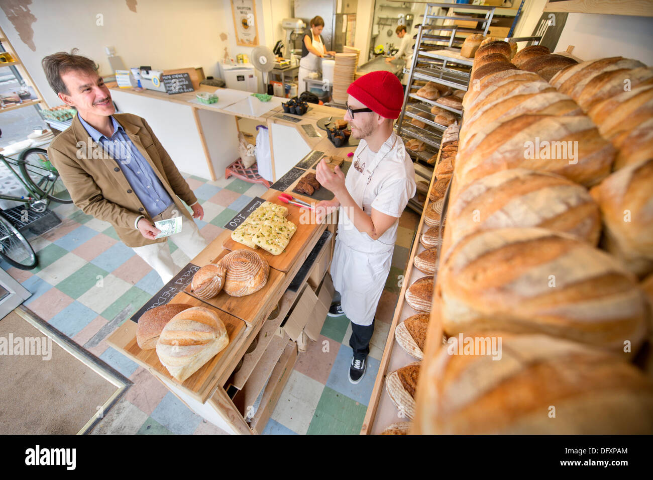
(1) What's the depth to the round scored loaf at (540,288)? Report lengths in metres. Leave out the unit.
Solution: 0.45
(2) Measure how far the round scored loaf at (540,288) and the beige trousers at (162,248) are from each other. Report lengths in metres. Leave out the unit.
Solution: 1.83
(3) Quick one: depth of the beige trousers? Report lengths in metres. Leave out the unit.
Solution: 1.78
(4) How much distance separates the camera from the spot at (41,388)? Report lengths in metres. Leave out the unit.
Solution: 1.64
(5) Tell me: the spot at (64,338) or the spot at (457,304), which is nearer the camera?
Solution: spot at (457,304)
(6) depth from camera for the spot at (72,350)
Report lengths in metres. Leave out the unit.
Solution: 1.78
